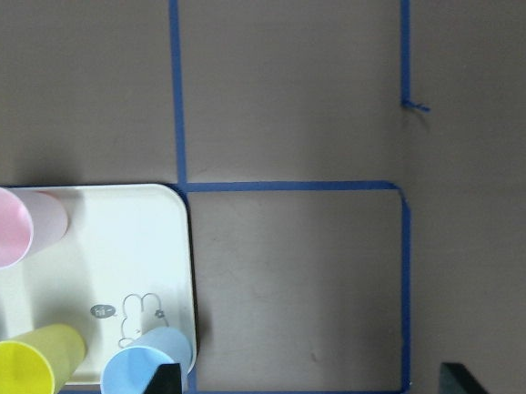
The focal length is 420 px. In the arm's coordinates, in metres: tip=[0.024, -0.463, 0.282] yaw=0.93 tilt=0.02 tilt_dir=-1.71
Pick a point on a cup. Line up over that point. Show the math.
Cup: at (31, 364)
Going straight down, the gripper lands at: (298, 242)
Gap right in the picture ≈ -0.263 m
Gap up in the picture ≈ -0.110 m
Picture right, in the arm's axes = (cos(yaw), sin(yaw)) = (cos(0.93), sin(0.93)) = (0.598, 0.802)
Picture up, in the arm's axes = (-sin(yaw), cos(yaw)) = (-0.802, 0.598)
Move = gap right × picture right + gap up × picture up = -0.263 × (0.598, 0.802) + (-0.110) × (-0.802, 0.598) = (-0.069, -0.277) m
Target = tip + move = (0.024, -0.463) + (-0.069, -0.277) = (-0.045, -0.740) m
Length of the move = √((-0.069)² + (-0.277)²) = 0.285 m
Lined up before moving (within 0.02 m)? 0.285 ≥ 0.02, so no
